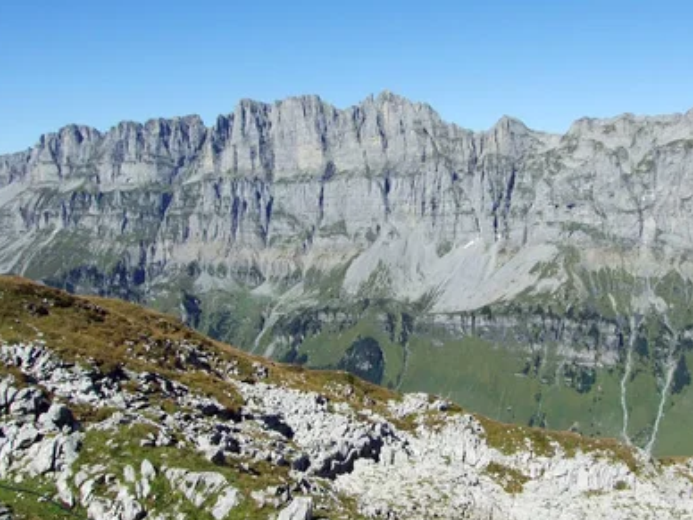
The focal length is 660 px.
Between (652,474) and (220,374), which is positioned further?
(220,374)

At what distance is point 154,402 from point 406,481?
23.2 meters

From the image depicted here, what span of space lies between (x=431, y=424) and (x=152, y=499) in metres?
44.3

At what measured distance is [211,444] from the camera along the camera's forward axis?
158 ft

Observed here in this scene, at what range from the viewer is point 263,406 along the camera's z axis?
225ft

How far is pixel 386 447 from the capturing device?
65813 millimetres

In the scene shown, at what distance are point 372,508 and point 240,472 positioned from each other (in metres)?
11.1

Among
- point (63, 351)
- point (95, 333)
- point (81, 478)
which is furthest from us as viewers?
point (95, 333)

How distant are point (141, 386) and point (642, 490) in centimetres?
4762

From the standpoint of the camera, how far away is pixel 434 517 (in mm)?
50820

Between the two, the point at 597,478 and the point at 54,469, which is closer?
the point at 54,469

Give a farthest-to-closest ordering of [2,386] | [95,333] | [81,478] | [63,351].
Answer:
[95,333] > [63,351] > [2,386] > [81,478]

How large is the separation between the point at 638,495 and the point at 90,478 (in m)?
48.1

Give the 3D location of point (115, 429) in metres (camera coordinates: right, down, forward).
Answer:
(-15.90, 11.83, 46.37)

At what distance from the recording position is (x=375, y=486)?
5704cm

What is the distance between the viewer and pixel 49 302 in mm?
73006

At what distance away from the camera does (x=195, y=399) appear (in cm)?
6034

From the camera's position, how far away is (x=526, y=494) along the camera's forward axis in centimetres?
6375

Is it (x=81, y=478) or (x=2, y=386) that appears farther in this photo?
(x=2, y=386)

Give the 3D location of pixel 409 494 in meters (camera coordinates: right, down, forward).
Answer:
(5.50, 20.27, 55.71)

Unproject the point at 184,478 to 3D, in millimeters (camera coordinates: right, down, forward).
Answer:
(-9936, 13552, 40988)

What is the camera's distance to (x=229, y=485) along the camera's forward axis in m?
40.7

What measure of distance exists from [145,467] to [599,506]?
40.0m
